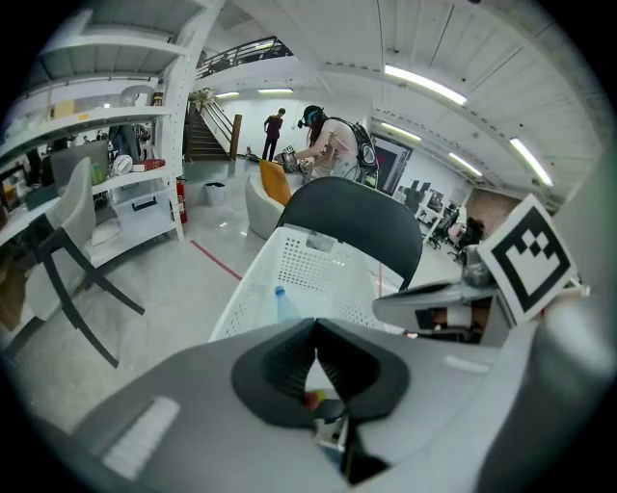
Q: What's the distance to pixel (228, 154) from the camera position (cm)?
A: 329.4 cm
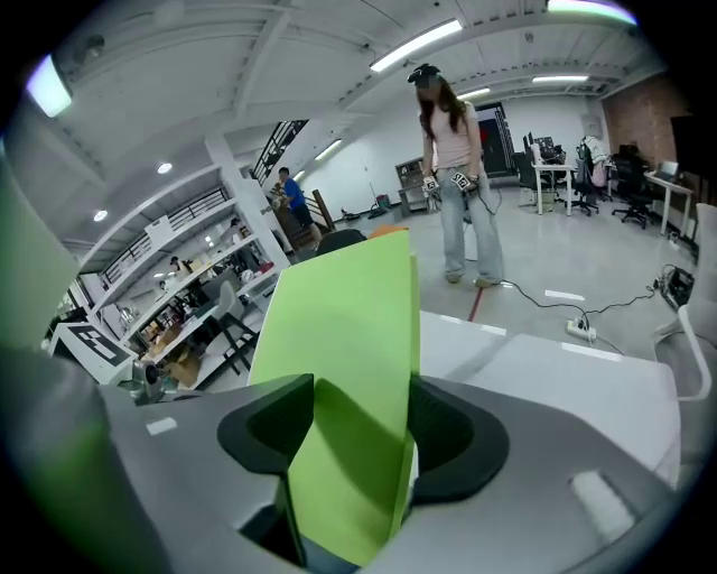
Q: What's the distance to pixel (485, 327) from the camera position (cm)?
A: 46.8 cm
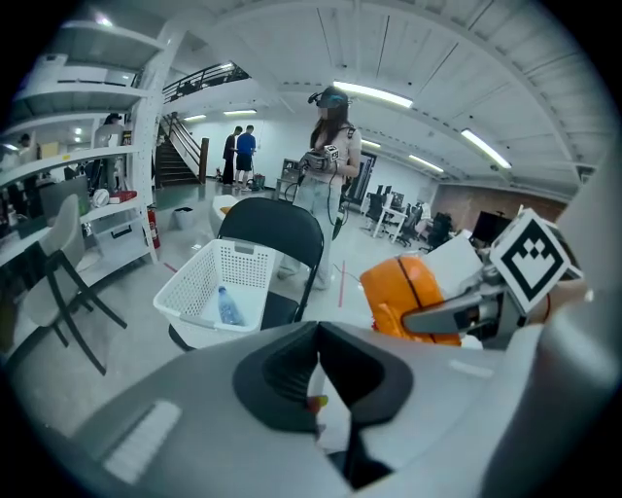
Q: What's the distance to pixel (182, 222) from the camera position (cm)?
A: 151.5 cm
